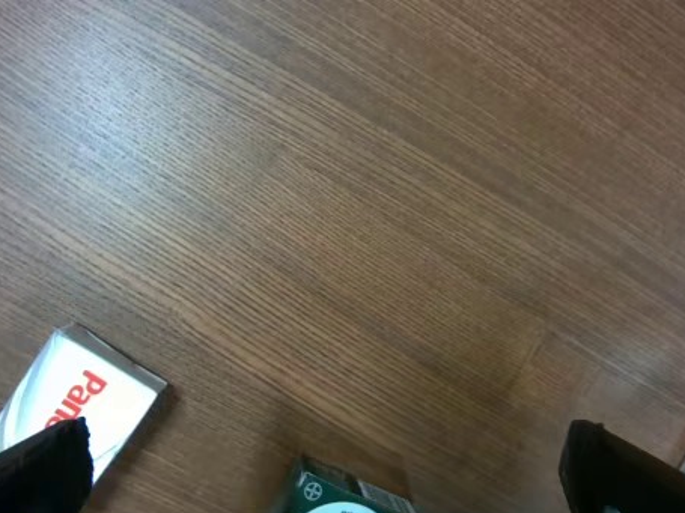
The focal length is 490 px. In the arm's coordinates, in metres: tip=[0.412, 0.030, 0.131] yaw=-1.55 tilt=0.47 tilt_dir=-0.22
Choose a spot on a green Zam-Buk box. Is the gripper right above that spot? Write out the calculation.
Green Zam-Buk box: at (333, 509)
Spot straight below the gripper: (291, 342)
Gap right in the picture: about 0.019 m
Gap up in the picture: about -0.068 m
Picture right, in the arm's axes = (cos(yaw), sin(yaw)) = (cos(-1.55), sin(-1.55)) = (0.021, -1.000)
Picture up, in the arm's axes = (-sin(yaw), cos(yaw)) = (1.000, 0.021)
Move = gap right * picture right + gap up * picture up = 0.019 * (0.021, -1.000) + (-0.068) * (1.000, 0.021) = (-0.068, -0.020) m
Goal = tip + move = (0.412, 0.030) + (-0.068, -0.020) = (0.344, 0.010) m
Distance to move = sqrt((-0.068)^2 + (-0.020)^2) = 0.071 m
Lined up (within 0.02 m)? 0.071 >= 0.02, so no
